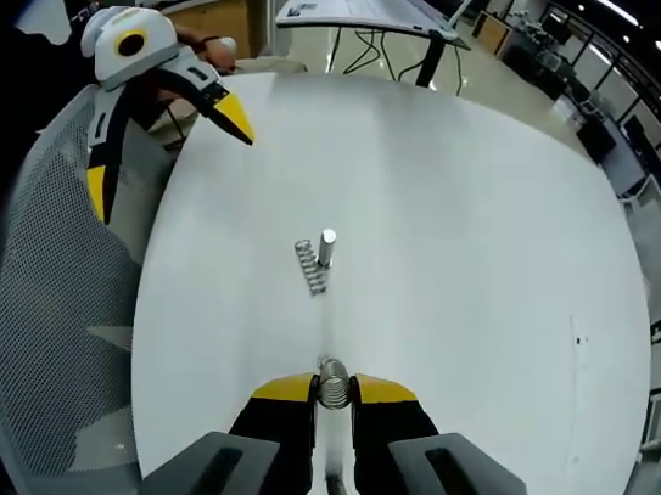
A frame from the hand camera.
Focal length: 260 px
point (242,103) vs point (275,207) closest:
Point (275,207).
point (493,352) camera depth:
226 millimeters.
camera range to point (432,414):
196 millimeters.
